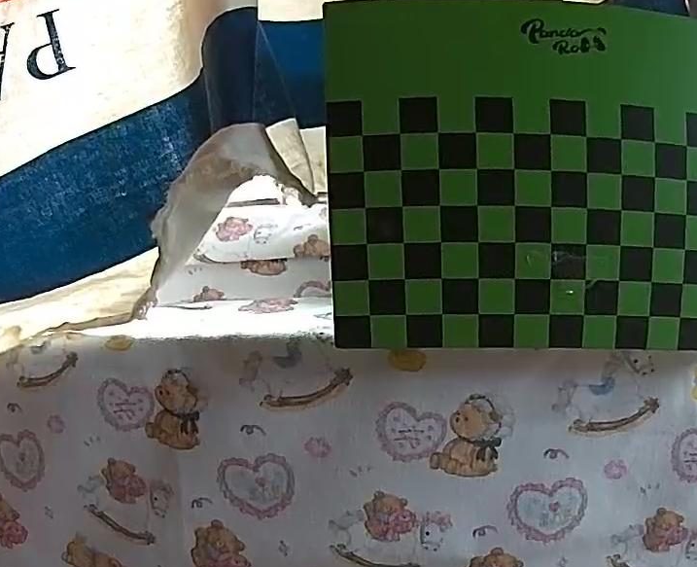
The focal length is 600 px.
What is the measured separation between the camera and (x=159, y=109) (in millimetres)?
269

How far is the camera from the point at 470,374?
23.7 cm

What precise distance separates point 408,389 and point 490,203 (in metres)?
0.084

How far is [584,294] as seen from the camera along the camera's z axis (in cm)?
20.7

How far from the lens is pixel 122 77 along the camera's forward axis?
0.851ft

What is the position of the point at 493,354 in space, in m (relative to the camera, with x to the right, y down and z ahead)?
(0.058, 0.028, 0.235)

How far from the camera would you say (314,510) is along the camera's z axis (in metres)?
0.253

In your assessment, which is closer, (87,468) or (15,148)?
(15,148)

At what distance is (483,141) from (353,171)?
0.154ft

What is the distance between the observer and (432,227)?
212 mm

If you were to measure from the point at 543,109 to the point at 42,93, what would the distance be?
210 mm

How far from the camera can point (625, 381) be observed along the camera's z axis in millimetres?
229

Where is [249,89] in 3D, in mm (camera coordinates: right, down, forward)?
(-39, -78, 228)

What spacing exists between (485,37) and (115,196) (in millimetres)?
172

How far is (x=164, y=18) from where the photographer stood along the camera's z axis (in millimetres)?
264

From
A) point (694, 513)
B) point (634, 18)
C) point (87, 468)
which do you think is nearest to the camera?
point (634, 18)

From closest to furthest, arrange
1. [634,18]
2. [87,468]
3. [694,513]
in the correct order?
[634,18] → [694,513] → [87,468]

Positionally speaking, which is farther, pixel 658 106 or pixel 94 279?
pixel 94 279

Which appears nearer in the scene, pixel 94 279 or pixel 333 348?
pixel 333 348

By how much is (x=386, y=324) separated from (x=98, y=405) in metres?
0.145

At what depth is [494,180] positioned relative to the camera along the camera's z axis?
20.6 cm

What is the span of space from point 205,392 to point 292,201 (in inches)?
5.79

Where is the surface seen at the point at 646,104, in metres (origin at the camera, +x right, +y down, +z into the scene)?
(0.105, -0.070, 0.193)
